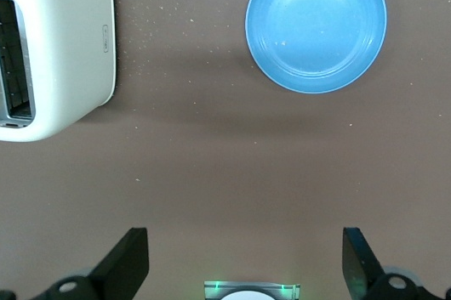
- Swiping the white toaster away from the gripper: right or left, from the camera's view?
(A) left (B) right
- (A)
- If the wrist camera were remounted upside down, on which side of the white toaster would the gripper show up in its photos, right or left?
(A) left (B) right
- (A)
